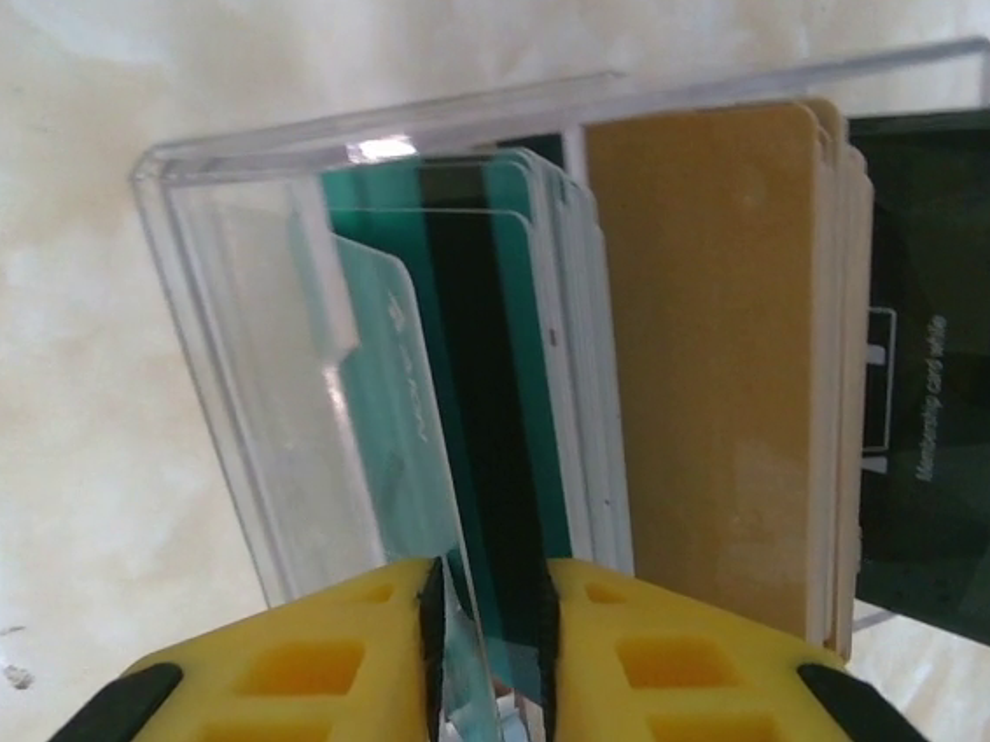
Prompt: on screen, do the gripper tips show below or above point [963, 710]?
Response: Above

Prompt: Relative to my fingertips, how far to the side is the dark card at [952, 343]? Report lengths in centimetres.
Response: Right: 7.0 centimetres

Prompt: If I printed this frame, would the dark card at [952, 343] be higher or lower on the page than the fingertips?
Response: Higher

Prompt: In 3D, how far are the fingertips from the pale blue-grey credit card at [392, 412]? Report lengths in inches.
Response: Approx. 1.1 inches

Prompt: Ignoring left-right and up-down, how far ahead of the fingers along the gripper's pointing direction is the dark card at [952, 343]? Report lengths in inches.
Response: Approx. 0.9 inches

